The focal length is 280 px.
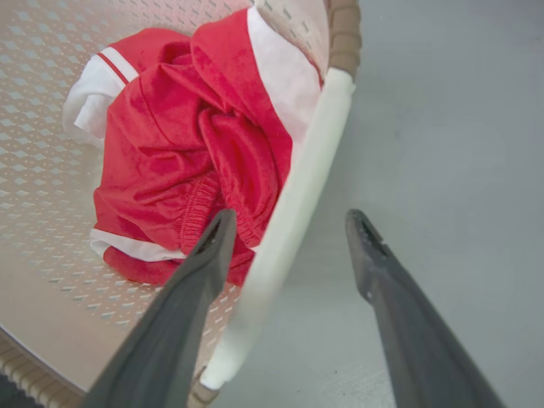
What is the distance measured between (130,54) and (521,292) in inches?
15.28

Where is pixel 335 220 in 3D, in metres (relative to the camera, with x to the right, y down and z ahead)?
(0.060, 0.016, 0.262)

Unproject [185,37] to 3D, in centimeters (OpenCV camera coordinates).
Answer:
(-7.6, -14.7, 24.5)

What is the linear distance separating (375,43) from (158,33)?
0.653ft

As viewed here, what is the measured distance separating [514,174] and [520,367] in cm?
15.8

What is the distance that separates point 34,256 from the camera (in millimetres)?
237

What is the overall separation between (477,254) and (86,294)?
31.7cm

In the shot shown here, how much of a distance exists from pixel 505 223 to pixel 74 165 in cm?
42.3

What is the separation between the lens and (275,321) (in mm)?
272

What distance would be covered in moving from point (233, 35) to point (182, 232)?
14.8 cm

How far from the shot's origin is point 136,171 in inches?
9.32

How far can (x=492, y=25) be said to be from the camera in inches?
8.89

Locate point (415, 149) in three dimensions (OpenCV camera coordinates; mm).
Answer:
(127, -48, 243)

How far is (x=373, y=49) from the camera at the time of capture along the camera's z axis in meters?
0.255

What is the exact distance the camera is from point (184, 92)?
0.218m

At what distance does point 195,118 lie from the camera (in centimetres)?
21.4

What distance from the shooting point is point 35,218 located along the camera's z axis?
10.58 inches

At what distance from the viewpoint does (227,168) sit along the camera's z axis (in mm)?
205
